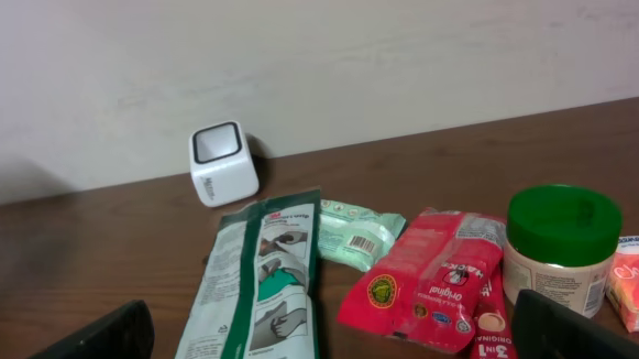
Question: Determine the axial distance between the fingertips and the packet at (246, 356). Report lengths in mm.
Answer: Ignoring sideways offset, the packet at (246, 356) is ahead of the fingertips along the gripper's pointing direction by 125 mm.

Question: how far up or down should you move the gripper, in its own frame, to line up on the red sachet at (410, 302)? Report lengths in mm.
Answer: The gripper's vertical error to the red sachet at (410, 302), expressed in its own frame, is 113 mm down.

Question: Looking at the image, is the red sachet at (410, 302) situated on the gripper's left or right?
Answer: To bring the tool in line with the red sachet at (410, 302), nudge it right.

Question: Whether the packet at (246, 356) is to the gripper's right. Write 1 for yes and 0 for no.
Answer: 0

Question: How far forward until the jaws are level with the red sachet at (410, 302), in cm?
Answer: The forward distance from the fingertips along the approach axis to the red sachet at (410, 302) is 14.1 cm.

